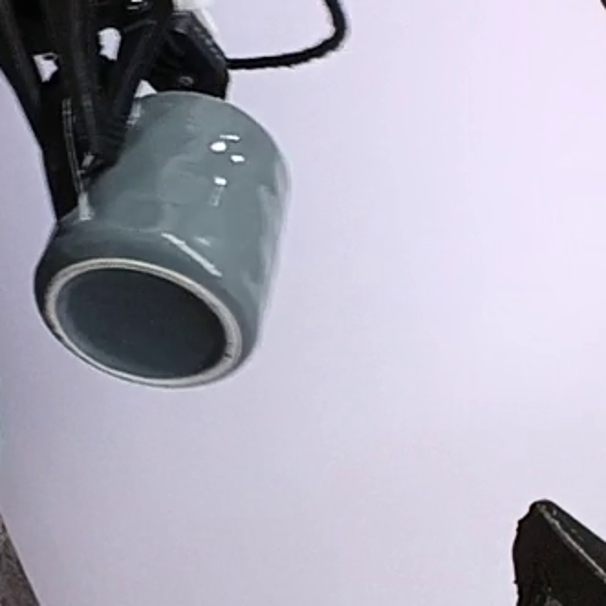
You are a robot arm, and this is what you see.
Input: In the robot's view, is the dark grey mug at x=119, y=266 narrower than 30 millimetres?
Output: No
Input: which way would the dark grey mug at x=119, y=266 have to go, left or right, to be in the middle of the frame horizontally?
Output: right
